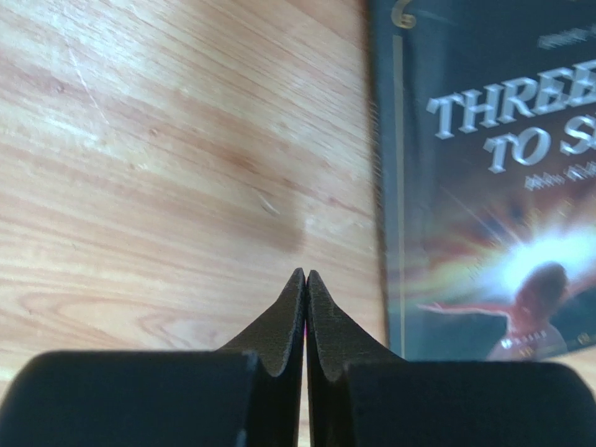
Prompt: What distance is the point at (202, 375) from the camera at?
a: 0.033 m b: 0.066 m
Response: a

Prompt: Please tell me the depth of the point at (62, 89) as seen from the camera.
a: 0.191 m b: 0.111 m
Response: b

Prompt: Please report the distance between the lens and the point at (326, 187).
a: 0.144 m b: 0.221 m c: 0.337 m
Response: a

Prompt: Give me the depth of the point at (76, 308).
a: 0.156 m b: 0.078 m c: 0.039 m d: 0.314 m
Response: a

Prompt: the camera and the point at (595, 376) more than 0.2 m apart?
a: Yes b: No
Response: a

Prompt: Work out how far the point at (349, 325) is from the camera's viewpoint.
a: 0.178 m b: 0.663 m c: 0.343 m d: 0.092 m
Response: d

